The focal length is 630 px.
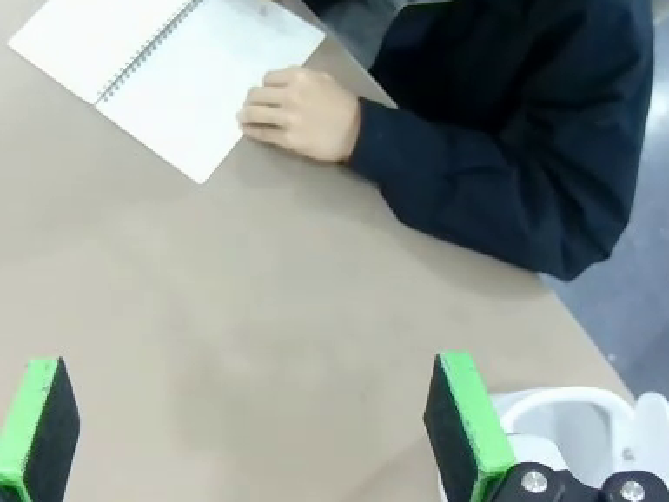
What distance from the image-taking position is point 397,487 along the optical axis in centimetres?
53.0

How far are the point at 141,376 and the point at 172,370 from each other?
0.03m

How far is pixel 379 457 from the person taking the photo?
53.8 centimetres

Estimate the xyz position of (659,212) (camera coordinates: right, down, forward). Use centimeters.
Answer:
(88.9, -9.5, 156.8)

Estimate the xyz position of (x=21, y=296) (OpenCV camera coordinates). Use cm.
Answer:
(-30.3, 4.7, 56.1)

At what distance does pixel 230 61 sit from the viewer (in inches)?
25.31

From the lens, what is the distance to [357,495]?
1.729ft

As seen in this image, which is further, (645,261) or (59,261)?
(645,261)

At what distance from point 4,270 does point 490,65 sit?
20.67 inches

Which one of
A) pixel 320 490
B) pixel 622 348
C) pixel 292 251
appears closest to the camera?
pixel 320 490

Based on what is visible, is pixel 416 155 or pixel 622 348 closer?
pixel 416 155

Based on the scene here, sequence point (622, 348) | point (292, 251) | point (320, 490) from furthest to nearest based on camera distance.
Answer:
point (622, 348) → point (292, 251) → point (320, 490)

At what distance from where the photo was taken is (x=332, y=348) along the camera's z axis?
0.56m

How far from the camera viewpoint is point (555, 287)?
148.7 cm

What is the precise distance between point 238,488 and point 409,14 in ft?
1.64

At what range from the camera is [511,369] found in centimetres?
56.6

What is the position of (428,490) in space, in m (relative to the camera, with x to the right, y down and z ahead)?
(0.084, 0.213, 0.531)

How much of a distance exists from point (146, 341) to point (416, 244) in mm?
267

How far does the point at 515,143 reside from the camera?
1.921 feet

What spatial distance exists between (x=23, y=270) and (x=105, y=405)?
159 mm

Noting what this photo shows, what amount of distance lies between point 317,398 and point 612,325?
1168 mm

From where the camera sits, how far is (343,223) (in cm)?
59.8

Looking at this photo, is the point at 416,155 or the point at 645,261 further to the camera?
the point at 645,261
